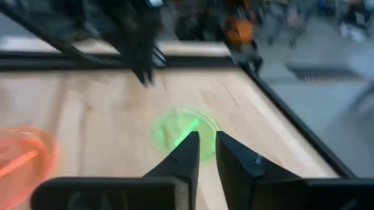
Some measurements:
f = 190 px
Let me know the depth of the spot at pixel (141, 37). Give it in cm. 22.1cm
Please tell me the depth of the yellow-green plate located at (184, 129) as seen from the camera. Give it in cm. 41.1cm
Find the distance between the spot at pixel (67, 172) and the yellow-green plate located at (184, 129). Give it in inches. 8.7in
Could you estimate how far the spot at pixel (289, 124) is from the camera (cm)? 48.6cm
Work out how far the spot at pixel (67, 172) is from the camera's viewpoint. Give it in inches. 11.7in
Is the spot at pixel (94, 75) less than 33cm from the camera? nope
